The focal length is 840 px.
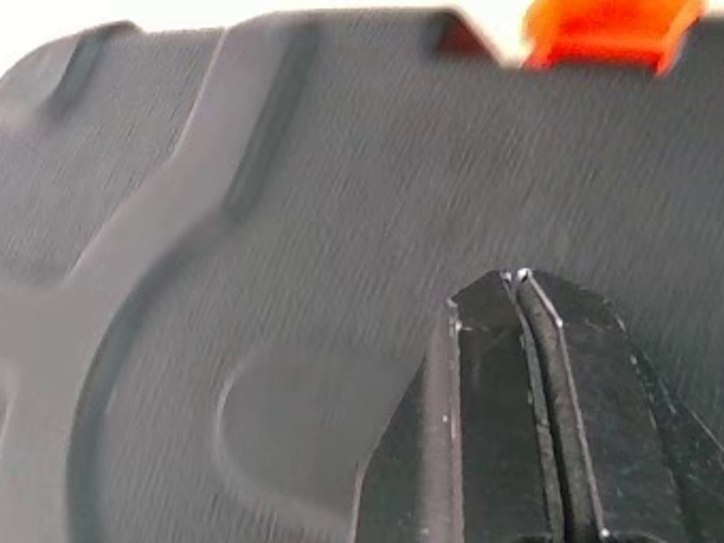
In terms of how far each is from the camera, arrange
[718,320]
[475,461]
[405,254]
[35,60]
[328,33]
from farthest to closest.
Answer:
[35,60] > [328,33] > [405,254] > [718,320] > [475,461]

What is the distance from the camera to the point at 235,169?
150 millimetres

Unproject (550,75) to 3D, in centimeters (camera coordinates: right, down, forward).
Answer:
(2.8, -3.0, 12.4)

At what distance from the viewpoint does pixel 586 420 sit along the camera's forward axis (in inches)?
2.74

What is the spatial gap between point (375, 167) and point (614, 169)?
0.038 m

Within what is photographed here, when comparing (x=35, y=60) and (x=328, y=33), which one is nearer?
(x=328, y=33)

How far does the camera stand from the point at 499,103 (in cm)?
12.7

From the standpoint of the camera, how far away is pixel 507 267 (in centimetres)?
11.8

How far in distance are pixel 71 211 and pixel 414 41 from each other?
0.251 ft

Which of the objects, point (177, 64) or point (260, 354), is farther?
point (177, 64)

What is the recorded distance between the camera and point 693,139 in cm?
11.1

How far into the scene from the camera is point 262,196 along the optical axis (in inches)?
5.67

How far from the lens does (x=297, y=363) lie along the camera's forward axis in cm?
12.4

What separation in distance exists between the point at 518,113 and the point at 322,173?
34 millimetres

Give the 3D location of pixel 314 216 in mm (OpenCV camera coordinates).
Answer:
(-7, -9, 136)

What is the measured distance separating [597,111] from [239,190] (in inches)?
2.46

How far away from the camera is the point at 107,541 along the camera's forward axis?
12.9cm

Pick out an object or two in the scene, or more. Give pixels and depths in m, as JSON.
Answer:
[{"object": "lid", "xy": [154, 384], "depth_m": 0.137}, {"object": "latch", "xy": [614, 24], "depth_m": 0.120}]
